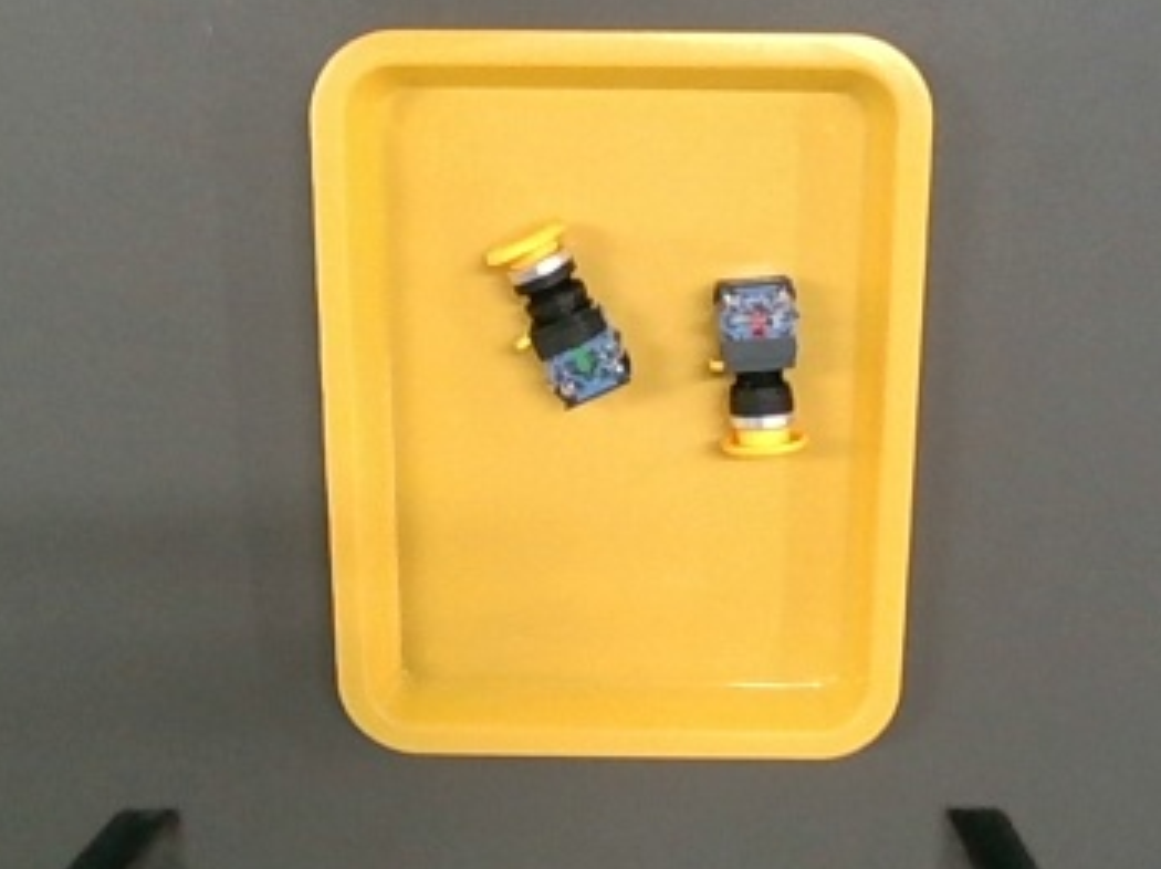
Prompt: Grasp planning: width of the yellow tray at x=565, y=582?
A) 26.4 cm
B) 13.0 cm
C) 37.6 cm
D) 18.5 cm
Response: A) 26.4 cm

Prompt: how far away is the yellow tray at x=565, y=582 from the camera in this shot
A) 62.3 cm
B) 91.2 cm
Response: A) 62.3 cm

